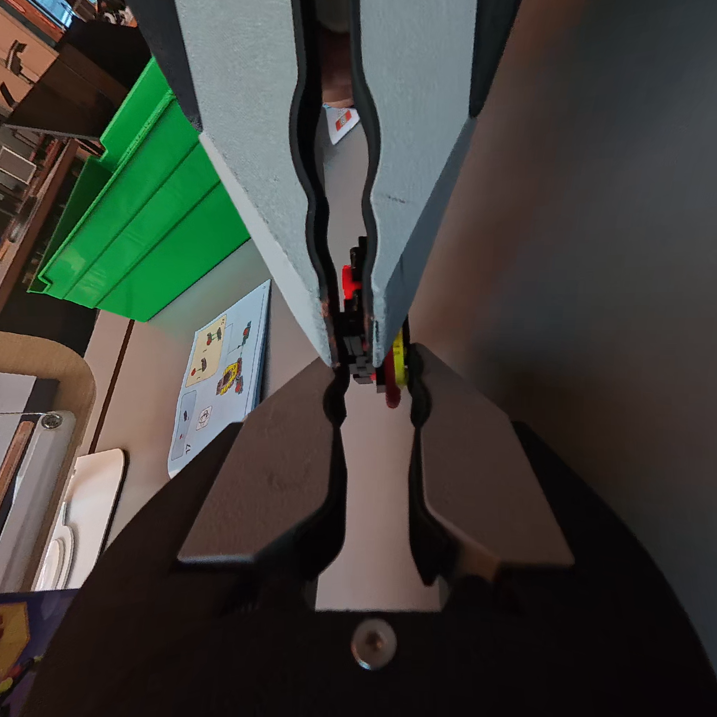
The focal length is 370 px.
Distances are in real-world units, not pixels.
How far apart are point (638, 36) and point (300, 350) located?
8.63 inches

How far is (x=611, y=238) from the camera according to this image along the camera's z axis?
138mm

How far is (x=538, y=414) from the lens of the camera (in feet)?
0.428

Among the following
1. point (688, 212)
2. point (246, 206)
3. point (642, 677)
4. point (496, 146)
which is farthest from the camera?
point (496, 146)

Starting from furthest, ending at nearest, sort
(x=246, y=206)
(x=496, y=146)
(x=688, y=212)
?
(x=496, y=146) → (x=688, y=212) → (x=246, y=206)

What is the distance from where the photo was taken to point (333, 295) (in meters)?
0.103

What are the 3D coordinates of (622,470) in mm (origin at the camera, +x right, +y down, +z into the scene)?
(81, 35, 108)

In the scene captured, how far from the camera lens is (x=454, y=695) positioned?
0.137 ft

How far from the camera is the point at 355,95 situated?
92 mm

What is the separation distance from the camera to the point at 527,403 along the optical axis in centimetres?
13.4

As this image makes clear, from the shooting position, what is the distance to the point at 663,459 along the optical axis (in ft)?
0.336

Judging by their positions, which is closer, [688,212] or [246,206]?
[246,206]

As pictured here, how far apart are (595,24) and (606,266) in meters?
0.134

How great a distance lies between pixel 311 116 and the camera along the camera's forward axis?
0.323 feet

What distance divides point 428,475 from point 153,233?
1.133ft

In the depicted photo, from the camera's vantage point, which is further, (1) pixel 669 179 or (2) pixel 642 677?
(1) pixel 669 179

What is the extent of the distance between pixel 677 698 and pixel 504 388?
0.106 metres

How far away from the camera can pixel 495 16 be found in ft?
0.262

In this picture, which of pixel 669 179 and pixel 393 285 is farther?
pixel 669 179

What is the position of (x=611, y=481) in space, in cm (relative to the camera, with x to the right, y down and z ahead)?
(7.8, 3.8, 10.8)

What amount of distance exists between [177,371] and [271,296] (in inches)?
5.16

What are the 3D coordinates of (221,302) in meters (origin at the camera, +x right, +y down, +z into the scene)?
(-0.122, -0.048, 0.344)

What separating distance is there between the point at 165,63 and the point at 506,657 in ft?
0.407
